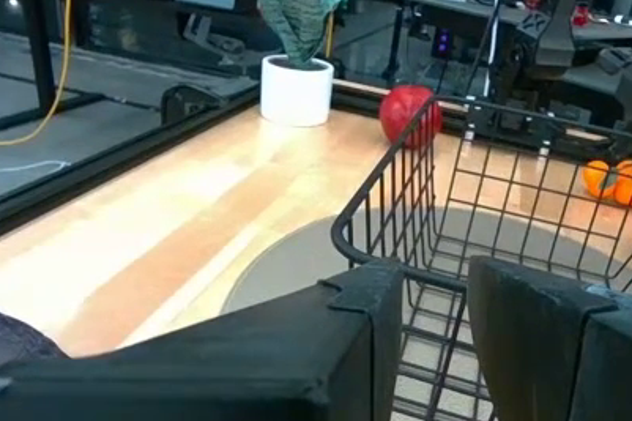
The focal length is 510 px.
**Q: how far are the fingertips from the basket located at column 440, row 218 in meters? Digits only.**
0.390

